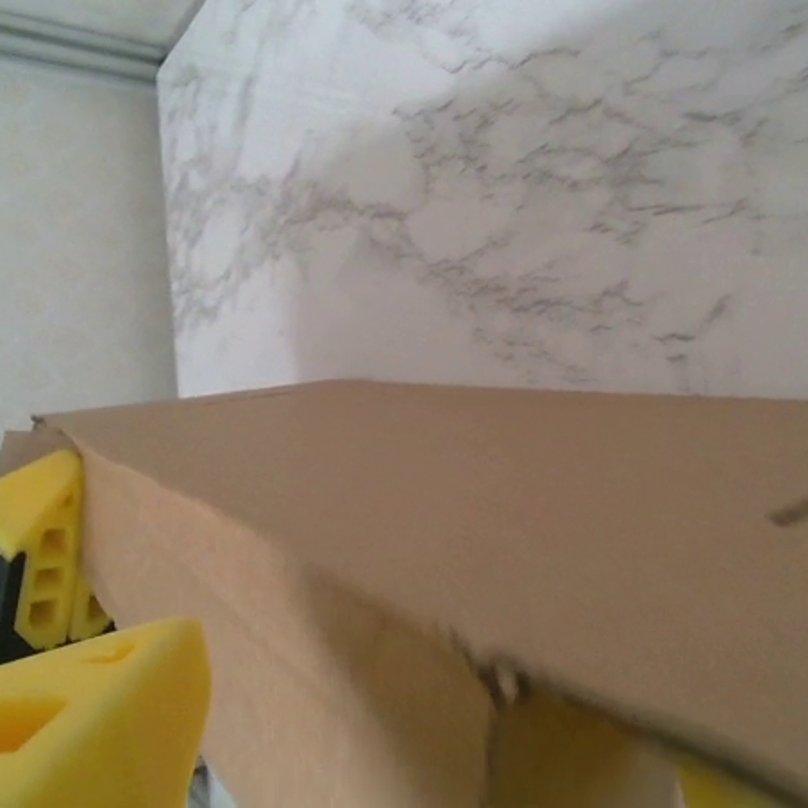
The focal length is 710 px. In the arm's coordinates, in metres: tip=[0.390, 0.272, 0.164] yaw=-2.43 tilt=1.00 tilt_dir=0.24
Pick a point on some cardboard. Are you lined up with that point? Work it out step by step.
Cardboard: pixel (755, 583)
Going straight down, the gripper lands at: (434, 656)
Offset right in the picture ~ 0.029 m
Offset up in the picture ~ 0.012 m
Picture right, in the arm's axes = (cos(yaw), sin(yaw)) = (cos(-2.43), sin(-2.43)) = (-0.757, -0.653)
Picture up, in the arm's axes = (-sin(yaw), cos(yaw)) = (0.653, -0.757)
Move = offset right * picture right + offset up * picture up = 0.029 * (-0.757, -0.653) + 0.012 * (0.653, -0.757) = (-0.014, -0.028) m
New position = tip + move = (0.390, 0.272) + (-0.014, -0.028) = (0.376, 0.244) m
Distance to move = sqrt((-0.014)**2 + (-0.028)**2) = 0.031 m
Lined up (within 0.02 m)? 0.031 >= 0.02, so no
